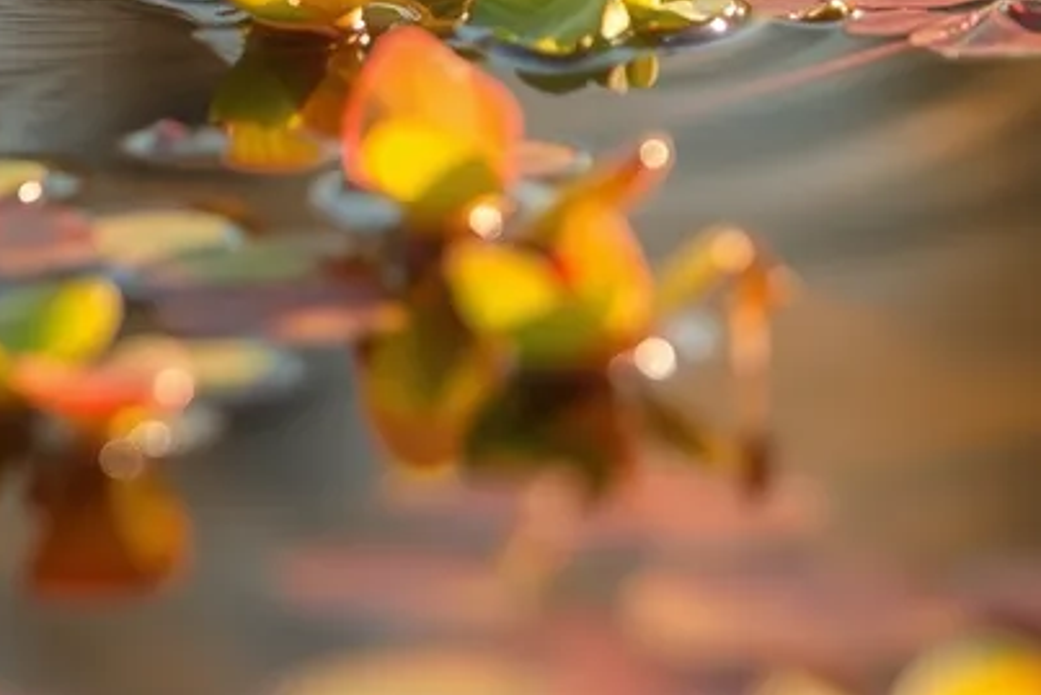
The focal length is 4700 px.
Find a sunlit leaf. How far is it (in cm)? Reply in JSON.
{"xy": [430, 130], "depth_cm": 37.8}
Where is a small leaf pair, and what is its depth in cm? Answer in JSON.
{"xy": [32, 355], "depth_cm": 35.9}
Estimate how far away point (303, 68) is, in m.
0.422
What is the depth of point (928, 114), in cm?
40.9
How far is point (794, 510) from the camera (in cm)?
35.2
